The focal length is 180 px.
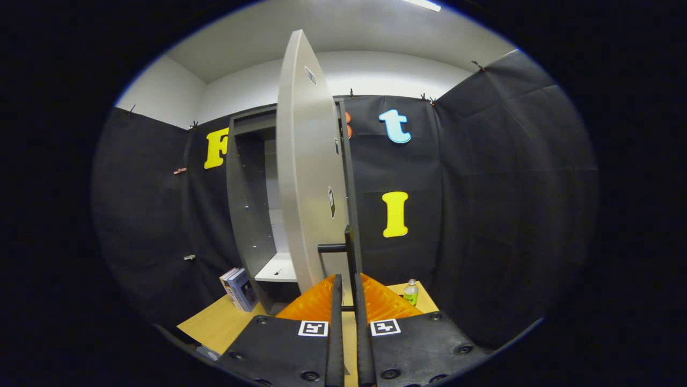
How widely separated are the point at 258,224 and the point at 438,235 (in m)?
1.033

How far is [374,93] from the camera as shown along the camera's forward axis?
36.50 inches

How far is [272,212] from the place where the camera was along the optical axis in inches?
28.99

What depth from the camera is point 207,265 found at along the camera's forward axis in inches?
32.36

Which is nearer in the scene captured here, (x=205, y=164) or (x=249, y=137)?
(x=249, y=137)

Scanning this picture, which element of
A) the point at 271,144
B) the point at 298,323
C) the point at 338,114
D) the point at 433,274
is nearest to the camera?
the point at 298,323

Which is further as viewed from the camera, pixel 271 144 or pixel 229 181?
pixel 271 144

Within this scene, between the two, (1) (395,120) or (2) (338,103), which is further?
(1) (395,120)

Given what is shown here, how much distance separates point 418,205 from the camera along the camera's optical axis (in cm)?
100.3

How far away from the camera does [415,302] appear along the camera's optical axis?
596 mm

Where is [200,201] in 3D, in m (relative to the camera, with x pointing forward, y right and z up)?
(0.840, -0.952, -0.009)

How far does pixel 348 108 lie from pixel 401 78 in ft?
1.694

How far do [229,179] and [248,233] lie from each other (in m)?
0.209

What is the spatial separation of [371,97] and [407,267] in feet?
4.224

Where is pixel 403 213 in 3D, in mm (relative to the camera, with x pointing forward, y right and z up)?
(1011, 330, -89)

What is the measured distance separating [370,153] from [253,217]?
2.341ft

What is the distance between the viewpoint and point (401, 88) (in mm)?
923

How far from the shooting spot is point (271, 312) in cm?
48.1

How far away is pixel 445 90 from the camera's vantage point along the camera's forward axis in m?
0.907

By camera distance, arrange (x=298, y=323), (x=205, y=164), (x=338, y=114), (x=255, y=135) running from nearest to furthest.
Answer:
(x=298, y=323) → (x=338, y=114) → (x=255, y=135) → (x=205, y=164)

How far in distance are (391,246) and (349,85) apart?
1222 mm

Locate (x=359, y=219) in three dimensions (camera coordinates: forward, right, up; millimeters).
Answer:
(1015, 66, -123)

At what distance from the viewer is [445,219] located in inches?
38.42
